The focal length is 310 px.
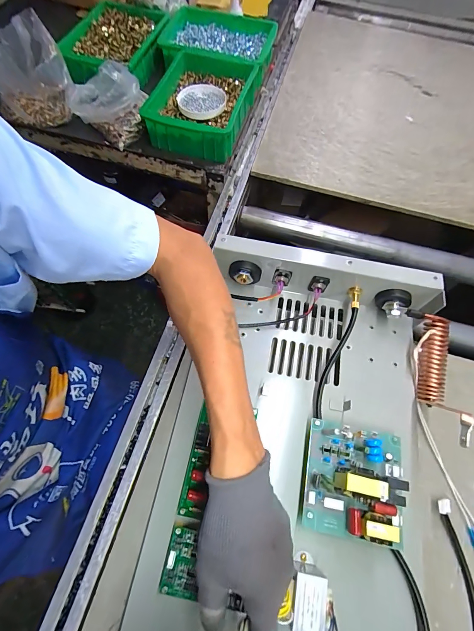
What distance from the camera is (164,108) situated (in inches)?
24.20

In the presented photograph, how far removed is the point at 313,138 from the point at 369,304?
41.7 cm

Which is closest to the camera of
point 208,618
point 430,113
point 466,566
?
point 208,618

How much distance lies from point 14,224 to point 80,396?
1.133ft

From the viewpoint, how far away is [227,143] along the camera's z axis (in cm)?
59.2

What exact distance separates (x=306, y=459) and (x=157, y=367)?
24.4 centimetres

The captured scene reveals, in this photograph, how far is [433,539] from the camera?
0.38m

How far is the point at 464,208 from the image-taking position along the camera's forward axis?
23.92 inches

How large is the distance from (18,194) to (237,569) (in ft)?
1.08

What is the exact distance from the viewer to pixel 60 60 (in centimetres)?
58.7

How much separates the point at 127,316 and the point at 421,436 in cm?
111.6

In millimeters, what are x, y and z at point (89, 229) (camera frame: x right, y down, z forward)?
(-127, -74, 267)

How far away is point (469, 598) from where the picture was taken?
1.185 ft

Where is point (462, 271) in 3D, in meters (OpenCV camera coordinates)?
(0.425, -0.083, 0.584)

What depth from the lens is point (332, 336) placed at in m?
0.47

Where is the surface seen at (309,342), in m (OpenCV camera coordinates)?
(0.108, 0.040, 0.465)

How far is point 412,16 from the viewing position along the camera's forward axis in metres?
0.91

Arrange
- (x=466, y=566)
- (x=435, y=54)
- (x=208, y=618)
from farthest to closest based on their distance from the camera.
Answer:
1. (x=435, y=54)
2. (x=466, y=566)
3. (x=208, y=618)

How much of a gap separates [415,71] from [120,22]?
2.386ft

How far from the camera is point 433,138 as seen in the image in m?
0.69

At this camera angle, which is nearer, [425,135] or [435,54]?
[425,135]

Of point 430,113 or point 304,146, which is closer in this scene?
point 304,146

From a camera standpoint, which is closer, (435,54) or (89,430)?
(89,430)
